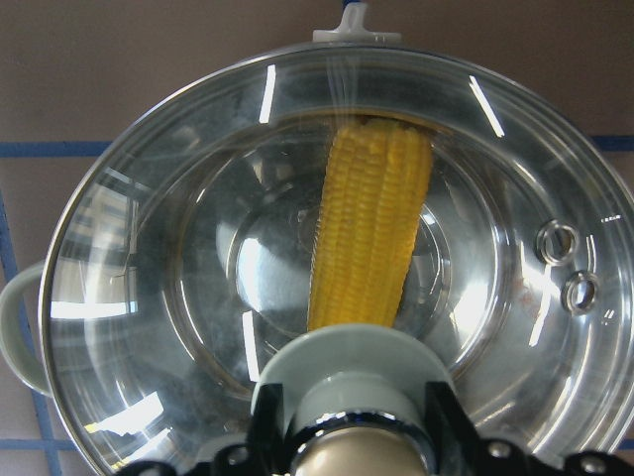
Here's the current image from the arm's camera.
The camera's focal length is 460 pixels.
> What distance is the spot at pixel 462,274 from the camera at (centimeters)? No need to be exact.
28
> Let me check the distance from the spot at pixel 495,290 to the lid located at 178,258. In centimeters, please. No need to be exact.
18
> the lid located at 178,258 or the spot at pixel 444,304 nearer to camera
lid located at 178,258
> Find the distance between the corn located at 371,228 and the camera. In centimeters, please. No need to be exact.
21
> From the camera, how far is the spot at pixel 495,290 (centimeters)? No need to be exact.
27
